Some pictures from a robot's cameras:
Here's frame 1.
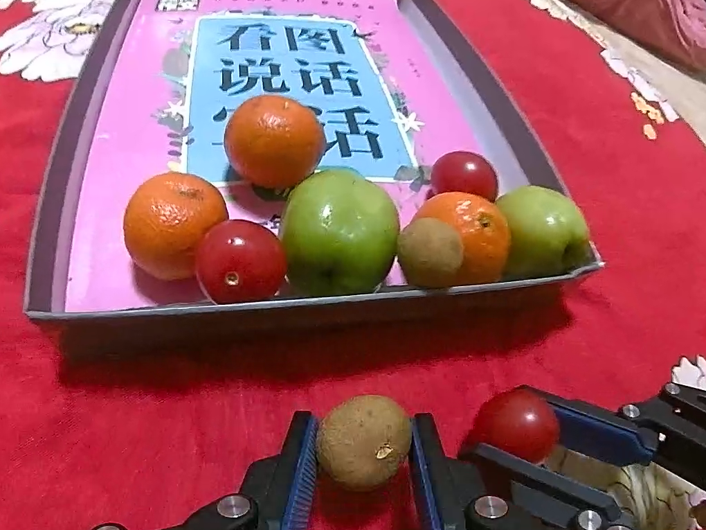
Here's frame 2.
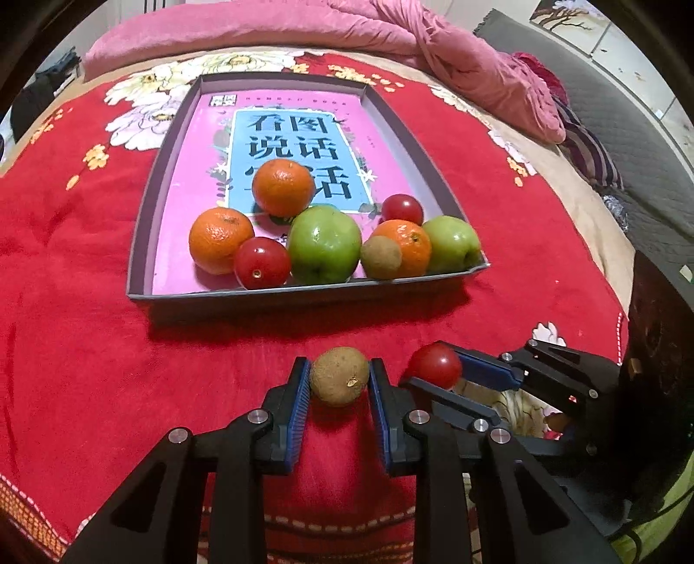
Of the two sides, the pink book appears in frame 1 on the left.
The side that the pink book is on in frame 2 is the left.
